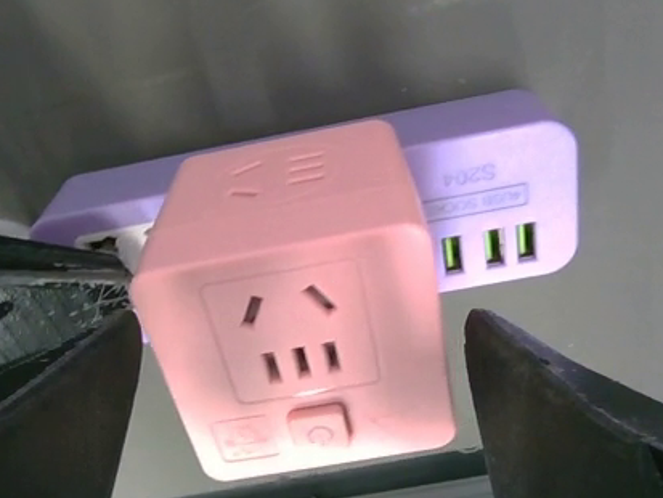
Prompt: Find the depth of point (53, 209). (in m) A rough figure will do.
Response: 0.19 m

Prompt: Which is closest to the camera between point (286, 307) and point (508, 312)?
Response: Point (286, 307)

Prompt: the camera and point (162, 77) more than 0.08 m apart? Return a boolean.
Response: True

